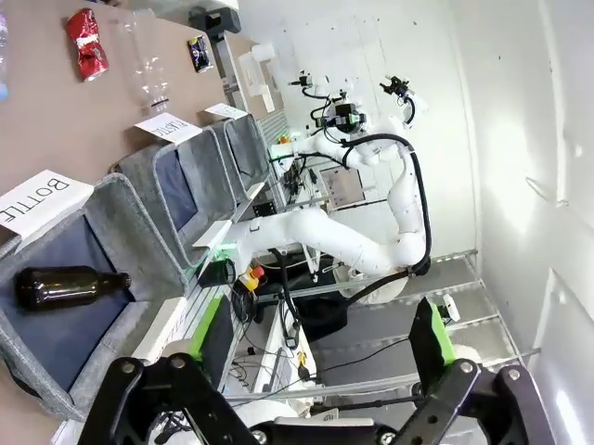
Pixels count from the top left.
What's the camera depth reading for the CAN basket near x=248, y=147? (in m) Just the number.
1.10
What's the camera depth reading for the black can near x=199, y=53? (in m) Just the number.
0.89
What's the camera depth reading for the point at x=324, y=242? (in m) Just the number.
1.04
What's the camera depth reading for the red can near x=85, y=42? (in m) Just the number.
0.43
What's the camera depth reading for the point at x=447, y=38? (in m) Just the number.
2.71
